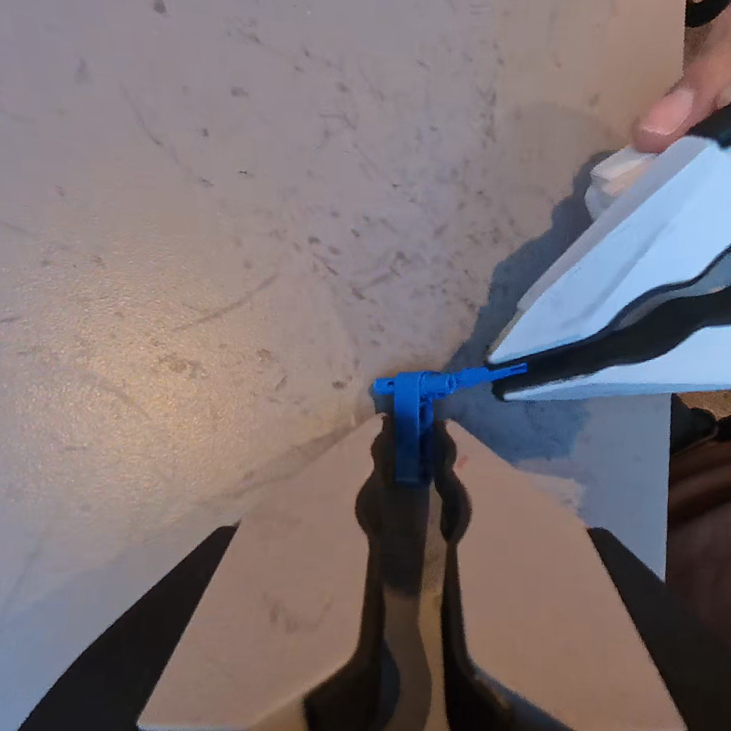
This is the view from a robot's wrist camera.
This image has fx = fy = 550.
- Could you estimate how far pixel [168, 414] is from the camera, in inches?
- Pixel [168, 414] sits about 5.1 inches away.
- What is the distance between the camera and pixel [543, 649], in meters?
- Pixel [543, 649] sits about 0.065 meters away.
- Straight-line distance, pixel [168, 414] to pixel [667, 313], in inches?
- They're about 5.0 inches apart.
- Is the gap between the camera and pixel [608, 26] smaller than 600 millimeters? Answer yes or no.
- yes
